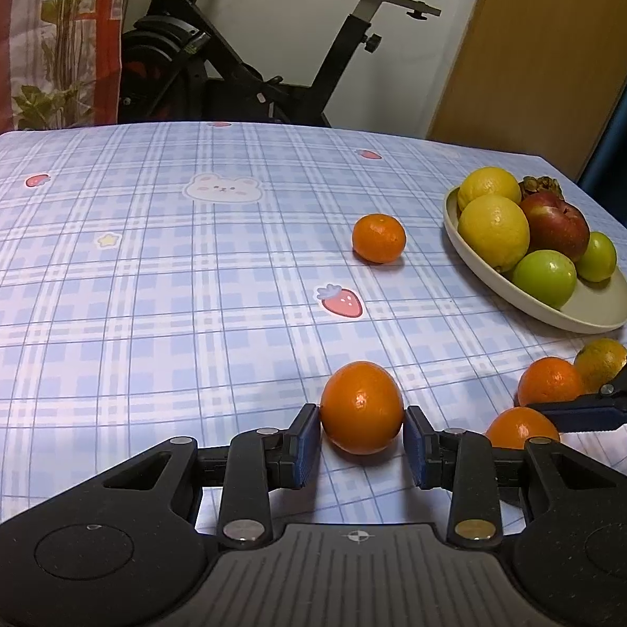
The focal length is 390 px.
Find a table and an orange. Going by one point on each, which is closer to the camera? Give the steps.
Table: at (156, 281), depth: about 21.0 cm
Orange: at (362, 407), depth: about 14.3 cm
Comparison: 14.3 < 21.0
Closer: orange
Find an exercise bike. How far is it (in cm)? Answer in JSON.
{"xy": [239, 71], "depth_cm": 72.5}
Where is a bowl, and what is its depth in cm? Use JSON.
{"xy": [603, 312], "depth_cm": 29.8}
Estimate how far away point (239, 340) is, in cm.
19.7
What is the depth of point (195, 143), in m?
0.347
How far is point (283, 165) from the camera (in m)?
0.347
